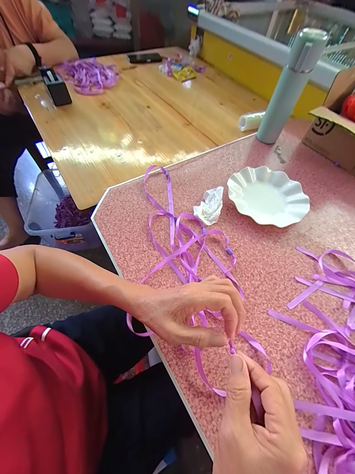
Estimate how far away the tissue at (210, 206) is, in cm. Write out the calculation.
Edge pixels: (208, 189), (208, 225)
True size ≈ 8.4 cm
Apparent size = 225 − 189 = 36 px
Focal length ≈ 190 px
Depth = focal length × true size / apparent size = 190 × 8.4 / 36 = 44.3 cm
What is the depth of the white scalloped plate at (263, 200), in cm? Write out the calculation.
Edge pixels: (228, 196), (308, 197)
True size ≈ 19.7 cm
Apparent size = √((308 − 228)² + (197 − 196)²) = 80 px
Depth = focal length × true size / apparent size = 190 × 19.7 / 80 = 46.8 cm
